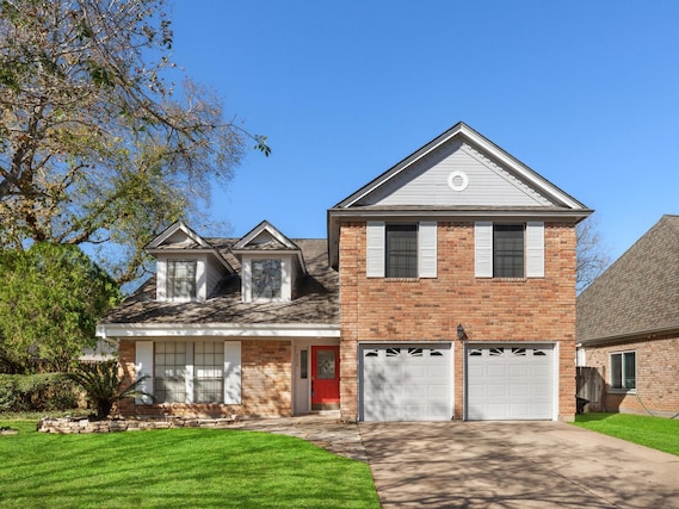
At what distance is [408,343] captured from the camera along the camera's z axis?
16397 millimetres

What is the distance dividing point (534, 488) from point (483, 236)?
29.6 feet

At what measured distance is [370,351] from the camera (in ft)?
54.0

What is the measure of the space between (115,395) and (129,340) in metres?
1.84

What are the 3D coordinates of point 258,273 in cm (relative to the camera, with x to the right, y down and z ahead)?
(-262, 62, 1888)

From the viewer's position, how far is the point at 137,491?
8116 mm

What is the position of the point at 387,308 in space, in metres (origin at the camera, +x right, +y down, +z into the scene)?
(1.35, 1.51, 16.42)

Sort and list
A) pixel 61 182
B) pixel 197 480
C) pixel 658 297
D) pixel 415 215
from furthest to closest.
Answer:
pixel 61 182, pixel 658 297, pixel 415 215, pixel 197 480

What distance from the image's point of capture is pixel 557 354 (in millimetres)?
16310

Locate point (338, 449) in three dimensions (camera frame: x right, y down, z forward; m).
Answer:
(-0.02, 3.90, 11.64)

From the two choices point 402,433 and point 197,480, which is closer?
point 197,480

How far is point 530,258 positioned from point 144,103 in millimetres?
11691

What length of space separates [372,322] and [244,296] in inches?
184

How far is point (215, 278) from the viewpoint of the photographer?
19.9 metres

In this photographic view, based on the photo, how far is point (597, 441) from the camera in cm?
1295

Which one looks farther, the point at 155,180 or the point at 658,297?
the point at 155,180

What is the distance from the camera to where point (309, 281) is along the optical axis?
20688mm

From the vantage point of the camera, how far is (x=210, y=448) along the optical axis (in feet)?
37.9

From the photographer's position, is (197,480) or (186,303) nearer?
(197,480)

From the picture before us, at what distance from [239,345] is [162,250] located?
387 centimetres

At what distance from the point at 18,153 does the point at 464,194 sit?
39.6 feet

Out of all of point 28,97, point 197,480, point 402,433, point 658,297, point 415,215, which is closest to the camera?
point 197,480

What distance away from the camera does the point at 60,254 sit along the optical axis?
23.4 meters
